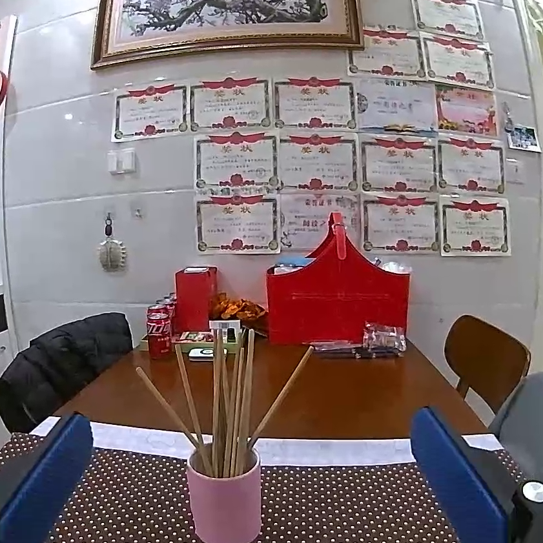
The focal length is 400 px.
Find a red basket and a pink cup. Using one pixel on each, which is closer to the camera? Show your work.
Red basket: pixel (340, 292), depth ≈ 108.9 cm
Pink cup: pixel (225, 504), depth ≈ 38.2 cm
Comparison: 38.2 < 108.9
Closer to the camera: pink cup
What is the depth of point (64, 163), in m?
1.31
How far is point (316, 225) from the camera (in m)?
1.26
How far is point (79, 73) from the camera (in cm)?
123.2
